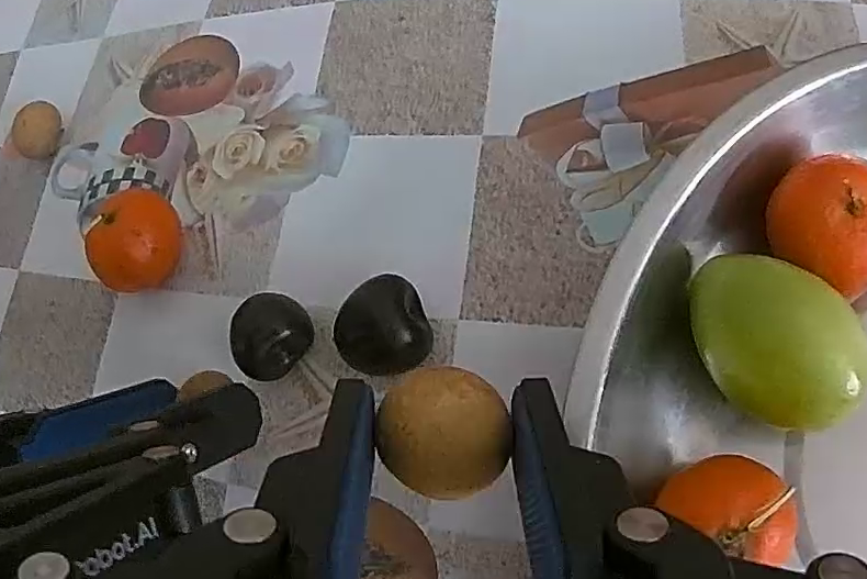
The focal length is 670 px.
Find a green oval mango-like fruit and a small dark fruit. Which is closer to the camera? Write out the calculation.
Green oval mango-like fruit: pixel (781, 346), depth ~ 14.2 cm
Small dark fruit: pixel (380, 326), depth ~ 18.4 cm
Comparison: 14.2 < 18.4
Closer to the camera: green oval mango-like fruit
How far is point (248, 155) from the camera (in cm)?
24.6
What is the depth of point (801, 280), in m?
0.146
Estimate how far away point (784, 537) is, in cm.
12.9
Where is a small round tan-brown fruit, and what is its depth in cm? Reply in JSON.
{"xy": [440, 421], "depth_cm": 11.4}
